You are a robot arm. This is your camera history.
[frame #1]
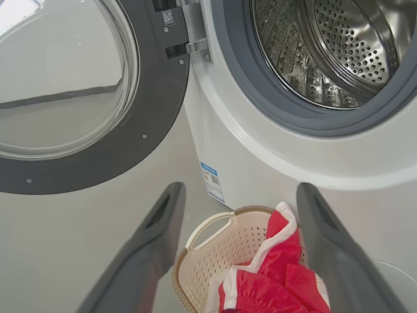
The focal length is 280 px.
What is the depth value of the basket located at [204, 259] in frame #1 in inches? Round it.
The basket located at [204, 259] in frame #1 sits about 22 in away.
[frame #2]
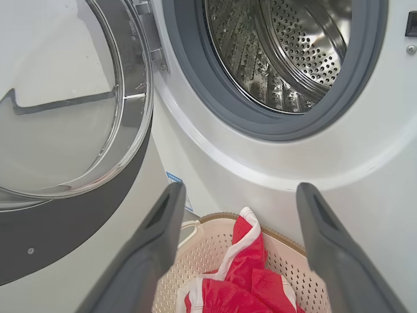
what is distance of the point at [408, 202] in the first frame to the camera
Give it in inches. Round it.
The depth is 13 in.
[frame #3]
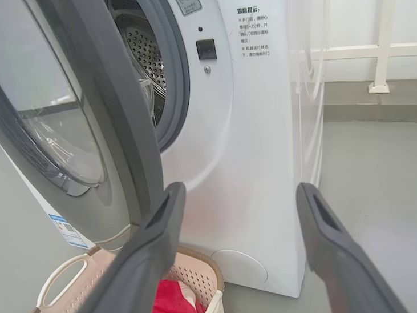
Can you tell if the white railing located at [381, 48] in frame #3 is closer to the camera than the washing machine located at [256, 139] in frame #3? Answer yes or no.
no
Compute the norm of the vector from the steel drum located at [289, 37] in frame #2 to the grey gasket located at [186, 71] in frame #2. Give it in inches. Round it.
I get 15 in.
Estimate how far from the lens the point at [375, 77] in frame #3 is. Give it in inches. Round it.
45 in or so.
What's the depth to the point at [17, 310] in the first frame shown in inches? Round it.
Its depth is about 25 in.
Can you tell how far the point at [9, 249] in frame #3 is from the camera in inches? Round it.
Somewhere near 35 in.
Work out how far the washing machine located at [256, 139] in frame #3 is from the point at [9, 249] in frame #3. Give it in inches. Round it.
Approximately 36 in.
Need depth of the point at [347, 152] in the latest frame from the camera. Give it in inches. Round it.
Estimated at 37 in.
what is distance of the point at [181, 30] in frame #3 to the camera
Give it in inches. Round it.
Maybe 14 in.
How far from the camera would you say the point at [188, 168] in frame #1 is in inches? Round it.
The depth is 41 in.
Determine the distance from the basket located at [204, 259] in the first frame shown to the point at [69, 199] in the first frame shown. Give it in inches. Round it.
Estimated: 25 in.
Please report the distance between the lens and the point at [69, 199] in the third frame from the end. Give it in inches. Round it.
Roughly 39 in.
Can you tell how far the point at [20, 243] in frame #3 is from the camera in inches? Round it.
35 in, roughly.
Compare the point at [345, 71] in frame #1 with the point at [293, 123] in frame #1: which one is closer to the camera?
The point at [293, 123] in frame #1 is nearer.
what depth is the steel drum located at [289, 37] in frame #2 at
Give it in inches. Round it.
Around 30 in.
